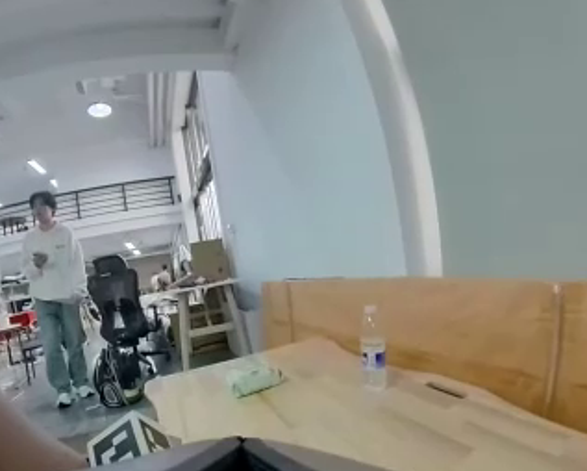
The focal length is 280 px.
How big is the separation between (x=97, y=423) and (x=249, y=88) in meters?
2.62

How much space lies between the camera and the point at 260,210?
6.728 ft

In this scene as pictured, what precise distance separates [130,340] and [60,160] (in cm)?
371.7

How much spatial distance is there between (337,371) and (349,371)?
1.42 inches

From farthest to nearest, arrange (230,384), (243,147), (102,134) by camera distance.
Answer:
(102,134), (243,147), (230,384)

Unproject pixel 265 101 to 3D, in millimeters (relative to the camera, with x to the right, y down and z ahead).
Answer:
(-159, -863, 1782)

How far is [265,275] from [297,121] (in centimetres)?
107.4

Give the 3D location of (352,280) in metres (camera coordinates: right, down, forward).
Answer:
(0.234, 0.172, 1.091)

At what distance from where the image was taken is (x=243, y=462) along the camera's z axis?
7.8cm

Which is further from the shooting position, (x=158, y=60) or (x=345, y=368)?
(x=158, y=60)

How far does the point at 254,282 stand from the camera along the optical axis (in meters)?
2.28

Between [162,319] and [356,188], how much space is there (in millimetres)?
2789

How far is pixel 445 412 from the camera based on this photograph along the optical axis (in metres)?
0.52

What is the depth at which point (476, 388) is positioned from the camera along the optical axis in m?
0.59

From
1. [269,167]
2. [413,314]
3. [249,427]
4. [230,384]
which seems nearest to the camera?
[249,427]

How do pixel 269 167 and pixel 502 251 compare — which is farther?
pixel 269 167

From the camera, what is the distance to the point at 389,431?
0.48 metres

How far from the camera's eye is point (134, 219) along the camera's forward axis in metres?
4.16

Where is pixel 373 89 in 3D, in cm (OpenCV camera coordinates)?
(28.1, -51.3, 97.4)

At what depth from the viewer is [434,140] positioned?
0.97 m

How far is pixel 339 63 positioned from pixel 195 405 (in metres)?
1.34

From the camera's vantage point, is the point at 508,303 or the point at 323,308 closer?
the point at 508,303

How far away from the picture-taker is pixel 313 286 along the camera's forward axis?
1.33 metres
